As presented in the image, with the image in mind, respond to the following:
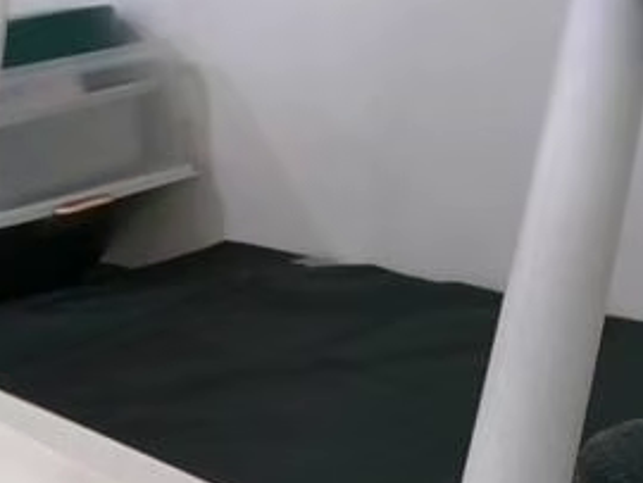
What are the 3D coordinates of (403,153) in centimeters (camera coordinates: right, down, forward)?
(7.2, -7.8, 90.9)

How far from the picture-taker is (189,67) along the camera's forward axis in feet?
3.577

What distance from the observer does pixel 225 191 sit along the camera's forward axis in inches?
43.63

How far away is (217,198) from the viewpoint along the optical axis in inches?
43.87

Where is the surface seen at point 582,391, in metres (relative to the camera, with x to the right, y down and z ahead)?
(0.091, 0.053, 0.349)

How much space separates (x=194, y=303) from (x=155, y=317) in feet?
0.139

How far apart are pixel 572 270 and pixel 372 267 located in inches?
23.02

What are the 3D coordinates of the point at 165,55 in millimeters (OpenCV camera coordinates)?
(-171, -200, 1071)

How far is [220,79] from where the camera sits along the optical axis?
106.4cm

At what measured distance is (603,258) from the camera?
14.11 inches

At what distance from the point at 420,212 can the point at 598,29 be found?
0.549 m

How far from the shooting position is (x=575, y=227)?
1.166ft

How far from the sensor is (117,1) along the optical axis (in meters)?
1.158

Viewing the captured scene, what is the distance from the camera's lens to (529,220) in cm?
36.6

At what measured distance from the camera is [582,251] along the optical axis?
13.95 inches
